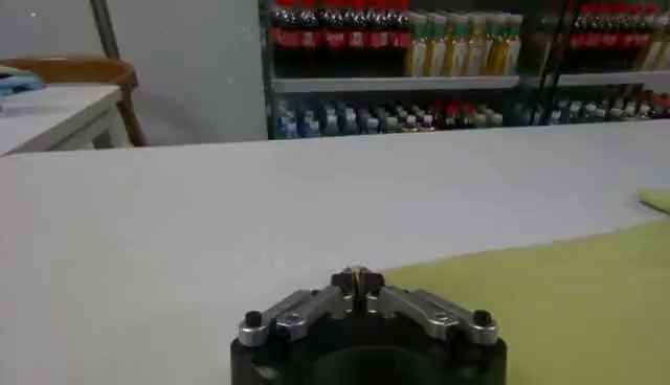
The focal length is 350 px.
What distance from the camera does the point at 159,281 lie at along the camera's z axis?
0.728ft

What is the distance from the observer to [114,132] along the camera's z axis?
0.730m

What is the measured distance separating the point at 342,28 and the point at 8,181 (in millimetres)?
965

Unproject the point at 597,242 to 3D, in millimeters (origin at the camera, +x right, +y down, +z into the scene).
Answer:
(202, 35, 265)

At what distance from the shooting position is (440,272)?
0.233 meters

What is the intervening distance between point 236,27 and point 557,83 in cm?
128.6

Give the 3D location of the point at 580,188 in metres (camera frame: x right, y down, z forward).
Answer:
(0.245, -0.008, 0.344)

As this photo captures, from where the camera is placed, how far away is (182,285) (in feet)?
0.723

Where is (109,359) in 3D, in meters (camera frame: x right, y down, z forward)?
(-0.115, 0.082, 0.174)

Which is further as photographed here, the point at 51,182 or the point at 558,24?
the point at 558,24

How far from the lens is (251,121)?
1699mm

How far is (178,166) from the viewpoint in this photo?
0.371 meters

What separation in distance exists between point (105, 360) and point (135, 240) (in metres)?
0.106

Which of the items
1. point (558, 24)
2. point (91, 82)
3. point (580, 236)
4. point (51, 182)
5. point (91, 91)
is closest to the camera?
point (580, 236)

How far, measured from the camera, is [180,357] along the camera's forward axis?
17.5cm

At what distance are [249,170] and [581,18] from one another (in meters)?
1.437

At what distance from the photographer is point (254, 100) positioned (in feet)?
5.417

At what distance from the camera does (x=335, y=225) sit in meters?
0.282

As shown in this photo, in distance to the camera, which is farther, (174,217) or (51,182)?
(51,182)

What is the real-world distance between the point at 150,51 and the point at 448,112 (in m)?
1.284

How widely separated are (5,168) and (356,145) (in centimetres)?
38.3

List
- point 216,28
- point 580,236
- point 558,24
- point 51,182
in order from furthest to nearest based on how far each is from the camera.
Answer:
1. point 216,28
2. point 558,24
3. point 51,182
4. point 580,236

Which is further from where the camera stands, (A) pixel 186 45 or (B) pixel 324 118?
(A) pixel 186 45
